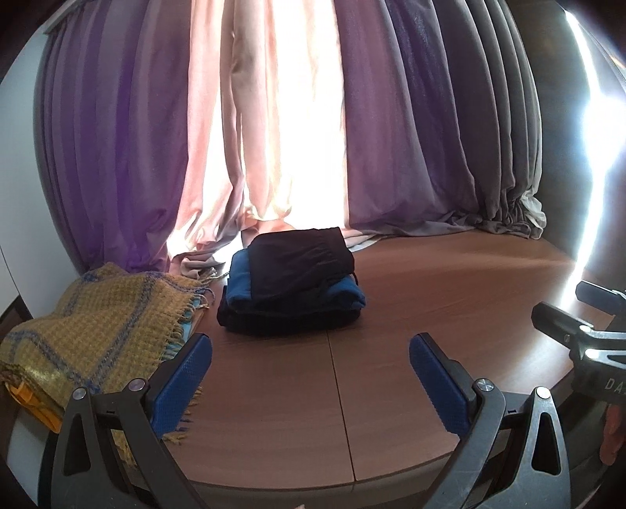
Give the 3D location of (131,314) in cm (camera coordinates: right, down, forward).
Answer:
(-37.8, 10.6, 40.0)

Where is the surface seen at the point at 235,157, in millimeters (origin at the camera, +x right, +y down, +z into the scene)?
(-169, -240, 486)

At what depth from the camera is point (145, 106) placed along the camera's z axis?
42.6 cm

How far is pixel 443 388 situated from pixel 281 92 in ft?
2.061

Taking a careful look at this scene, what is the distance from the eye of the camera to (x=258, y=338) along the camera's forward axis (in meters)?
0.418

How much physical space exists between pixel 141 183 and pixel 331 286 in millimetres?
551

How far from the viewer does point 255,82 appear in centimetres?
42.0

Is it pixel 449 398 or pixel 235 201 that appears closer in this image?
pixel 449 398

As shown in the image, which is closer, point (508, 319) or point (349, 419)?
point (349, 419)

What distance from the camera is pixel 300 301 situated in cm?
38.1

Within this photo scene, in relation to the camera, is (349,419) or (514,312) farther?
(514,312)

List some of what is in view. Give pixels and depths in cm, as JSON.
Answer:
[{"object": "brown table", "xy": [430, 305], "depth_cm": 44.1}]

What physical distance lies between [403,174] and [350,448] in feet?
2.048

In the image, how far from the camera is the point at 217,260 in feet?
2.215

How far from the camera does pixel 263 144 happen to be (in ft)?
1.638

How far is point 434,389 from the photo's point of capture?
8.0cm

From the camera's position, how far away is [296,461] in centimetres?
22.1

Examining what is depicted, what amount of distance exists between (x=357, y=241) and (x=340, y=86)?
0.447 metres
